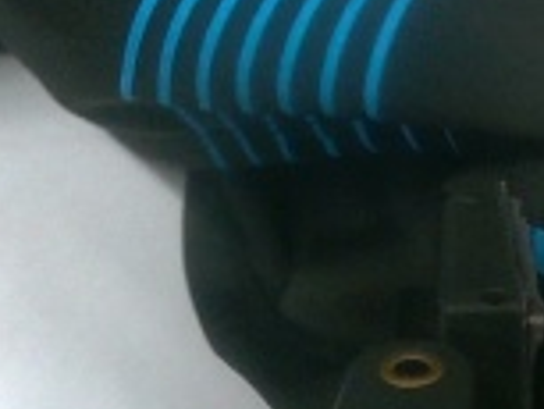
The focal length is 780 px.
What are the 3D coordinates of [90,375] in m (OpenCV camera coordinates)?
(-0.037, 0.037, 0.179)

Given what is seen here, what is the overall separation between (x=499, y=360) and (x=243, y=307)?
85 mm

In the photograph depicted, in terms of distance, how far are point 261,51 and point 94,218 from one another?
0.09 m

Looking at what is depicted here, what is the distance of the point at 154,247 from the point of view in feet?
0.64

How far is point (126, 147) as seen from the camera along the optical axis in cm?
21.1

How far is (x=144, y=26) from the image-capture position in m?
0.13

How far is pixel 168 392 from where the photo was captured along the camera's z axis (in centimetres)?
17.5

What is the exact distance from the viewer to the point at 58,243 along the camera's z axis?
0.20 m

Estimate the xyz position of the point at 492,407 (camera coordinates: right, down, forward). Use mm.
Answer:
(22, 20, 73)

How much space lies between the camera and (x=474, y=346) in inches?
2.92

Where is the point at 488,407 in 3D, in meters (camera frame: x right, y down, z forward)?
(0.021, 0.020, 0.073)

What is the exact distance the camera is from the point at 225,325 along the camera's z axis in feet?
0.51

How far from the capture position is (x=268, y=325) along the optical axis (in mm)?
148

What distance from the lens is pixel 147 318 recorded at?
185 millimetres
